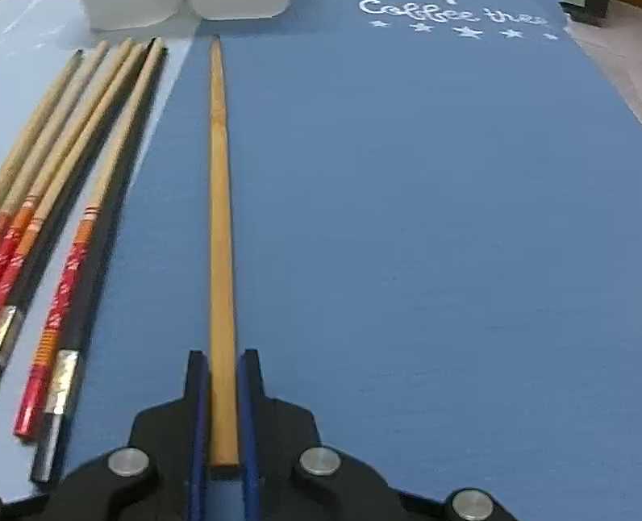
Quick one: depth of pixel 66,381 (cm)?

Pixel 66,381 sits about 12.2 cm away.

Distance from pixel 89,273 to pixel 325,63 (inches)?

6.4 in or so.

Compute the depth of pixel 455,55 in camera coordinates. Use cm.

It's roughly 25.2 cm from the lens.

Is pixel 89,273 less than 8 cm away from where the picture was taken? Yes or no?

no

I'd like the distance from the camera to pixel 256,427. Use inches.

About 3.8 in.

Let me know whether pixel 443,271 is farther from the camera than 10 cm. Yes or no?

yes

